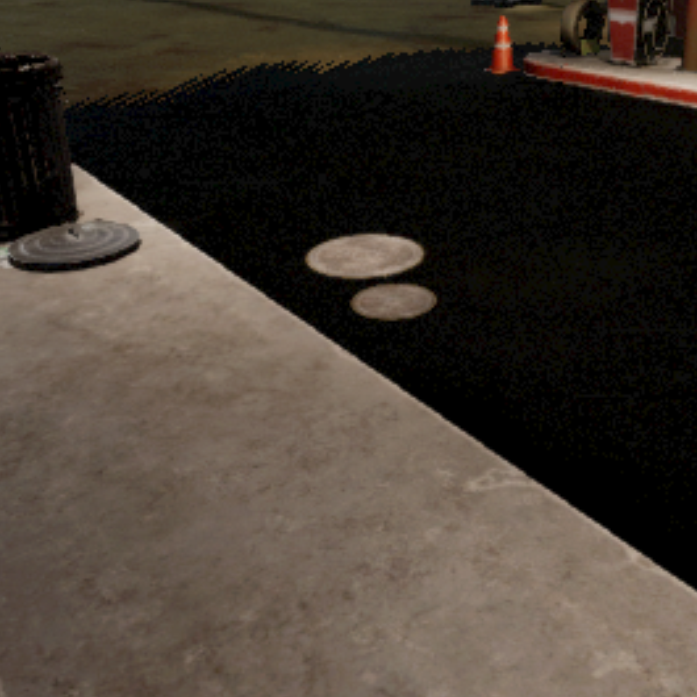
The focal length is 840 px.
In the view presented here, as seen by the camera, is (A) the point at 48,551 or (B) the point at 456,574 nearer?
(B) the point at 456,574

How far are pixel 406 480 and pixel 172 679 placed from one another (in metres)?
0.87

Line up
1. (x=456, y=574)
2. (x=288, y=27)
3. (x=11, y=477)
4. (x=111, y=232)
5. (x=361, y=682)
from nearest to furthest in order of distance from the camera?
(x=361, y=682), (x=456, y=574), (x=11, y=477), (x=111, y=232), (x=288, y=27)

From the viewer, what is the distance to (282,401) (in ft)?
10.2

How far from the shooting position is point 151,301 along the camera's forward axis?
13.1 feet

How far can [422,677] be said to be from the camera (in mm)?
2003

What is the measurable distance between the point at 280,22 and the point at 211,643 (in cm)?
1515

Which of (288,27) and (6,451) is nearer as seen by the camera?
(6,451)

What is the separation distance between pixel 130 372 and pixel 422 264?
189cm

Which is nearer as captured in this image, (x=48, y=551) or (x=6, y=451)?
(x=48, y=551)

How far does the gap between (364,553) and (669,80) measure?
25.4 feet

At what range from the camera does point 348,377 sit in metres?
3.24

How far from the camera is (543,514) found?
2.45m

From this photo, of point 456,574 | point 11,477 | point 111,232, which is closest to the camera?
point 456,574

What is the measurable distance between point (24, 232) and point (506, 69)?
7335 mm

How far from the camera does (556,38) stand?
1308 cm

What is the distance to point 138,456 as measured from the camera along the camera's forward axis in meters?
2.89

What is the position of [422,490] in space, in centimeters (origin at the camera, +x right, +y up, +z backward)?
(24, -42, -260)

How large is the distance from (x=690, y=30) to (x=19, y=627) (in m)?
8.91

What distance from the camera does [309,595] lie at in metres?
2.27

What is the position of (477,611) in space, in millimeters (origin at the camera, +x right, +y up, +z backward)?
(335, -642, -2154)

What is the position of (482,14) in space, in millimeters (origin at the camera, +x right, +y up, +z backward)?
(2841, 7031, -16767)

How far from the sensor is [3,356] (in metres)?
3.60
